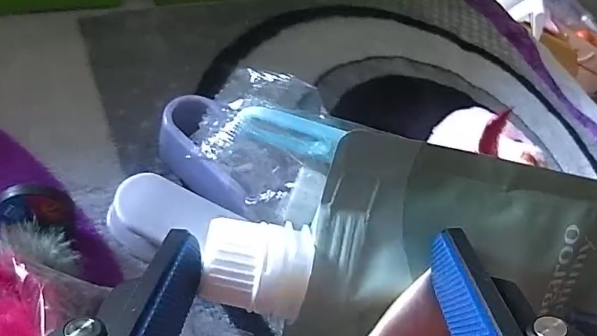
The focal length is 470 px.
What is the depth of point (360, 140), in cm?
11.6
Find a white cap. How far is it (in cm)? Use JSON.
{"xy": [254, 266], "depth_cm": 10.8}
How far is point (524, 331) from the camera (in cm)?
7.2
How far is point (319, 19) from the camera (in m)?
0.269
